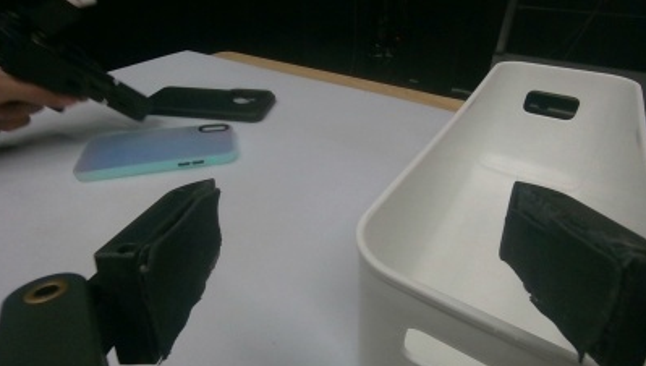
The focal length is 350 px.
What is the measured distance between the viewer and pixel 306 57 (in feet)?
5.248

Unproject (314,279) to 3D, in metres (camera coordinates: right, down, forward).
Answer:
(-0.005, 0.062, 0.227)

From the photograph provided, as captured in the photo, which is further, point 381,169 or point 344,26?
point 344,26

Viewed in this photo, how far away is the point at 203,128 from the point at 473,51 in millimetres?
1839

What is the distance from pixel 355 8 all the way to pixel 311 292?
1456 millimetres

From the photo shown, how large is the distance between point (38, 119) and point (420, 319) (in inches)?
19.97

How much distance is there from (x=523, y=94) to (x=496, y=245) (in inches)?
5.63

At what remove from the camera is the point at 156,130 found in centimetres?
37.8

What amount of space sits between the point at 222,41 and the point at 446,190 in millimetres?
1589

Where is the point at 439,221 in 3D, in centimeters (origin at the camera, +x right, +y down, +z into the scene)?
(8.6, 2.8, 26.0)

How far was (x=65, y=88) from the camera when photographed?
314mm

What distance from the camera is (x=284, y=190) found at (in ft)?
1.010

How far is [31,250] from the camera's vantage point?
0.248 metres

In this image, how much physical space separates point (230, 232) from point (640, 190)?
0.243 m

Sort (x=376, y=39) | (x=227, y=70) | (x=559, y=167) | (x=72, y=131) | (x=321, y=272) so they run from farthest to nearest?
(x=376, y=39), (x=227, y=70), (x=72, y=131), (x=559, y=167), (x=321, y=272)

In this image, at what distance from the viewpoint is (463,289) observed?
22.1cm

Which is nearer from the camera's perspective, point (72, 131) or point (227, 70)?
point (72, 131)

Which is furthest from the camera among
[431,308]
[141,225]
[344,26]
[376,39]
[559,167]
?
[376,39]

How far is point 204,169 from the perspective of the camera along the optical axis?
33.6cm

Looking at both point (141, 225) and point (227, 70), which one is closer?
point (141, 225)

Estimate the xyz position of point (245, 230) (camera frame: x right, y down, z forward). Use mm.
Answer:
(-58, 36, 265)

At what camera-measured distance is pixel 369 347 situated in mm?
142

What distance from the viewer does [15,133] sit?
0.395 meters
